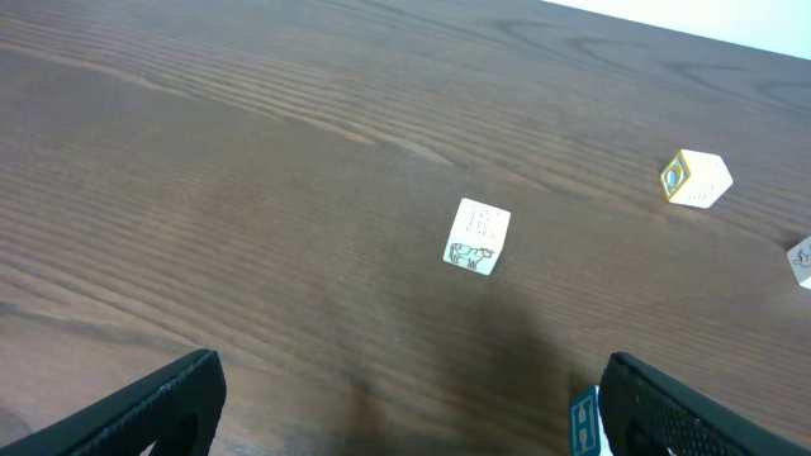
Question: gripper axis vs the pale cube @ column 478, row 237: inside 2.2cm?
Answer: no

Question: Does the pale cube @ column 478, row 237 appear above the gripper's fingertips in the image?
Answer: yes

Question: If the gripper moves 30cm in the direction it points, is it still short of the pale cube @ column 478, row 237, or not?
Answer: no

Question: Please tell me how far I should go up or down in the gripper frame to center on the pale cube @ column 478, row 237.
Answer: 3.4cm down

